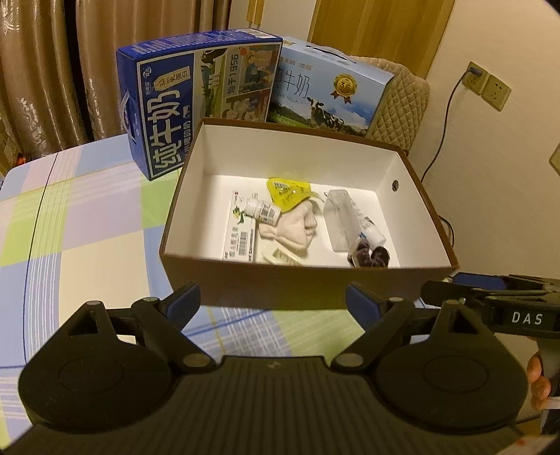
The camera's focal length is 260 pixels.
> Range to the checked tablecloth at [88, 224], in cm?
approximately 34.5 centimetres
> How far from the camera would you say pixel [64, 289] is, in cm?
approximately 27.2 centimetres
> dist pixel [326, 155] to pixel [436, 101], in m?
approximately 0.637 metres
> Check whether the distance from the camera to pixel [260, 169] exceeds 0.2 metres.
yes
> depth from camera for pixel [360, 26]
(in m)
approximately 0.509 metres
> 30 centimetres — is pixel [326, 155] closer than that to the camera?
no
